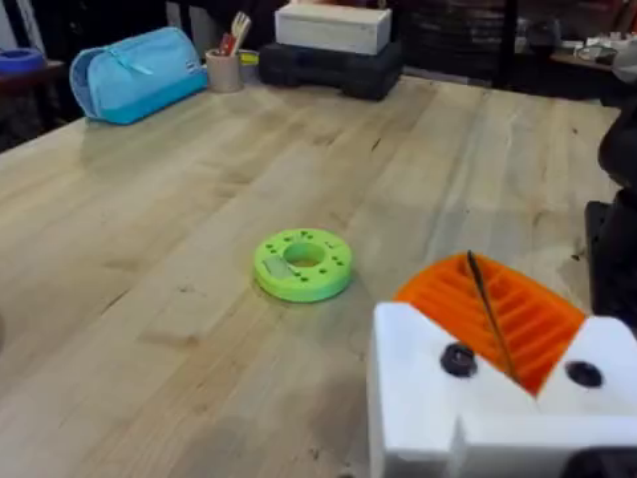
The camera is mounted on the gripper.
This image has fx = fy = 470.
<question>How far do you reckon the surface at (597, 292) is from the surface at (154, 279)?</question>
<answer>15.3 inches</answer>
<question>Which is further into the scene, the surface at (386, 90) or the surface at (597, 292)?</question>
<answer>the surface at (386, 90)</answer>
<question>Guess how far the surface at (189, 335) is from the lens.</question>
<answer>14.9 inches</answer>
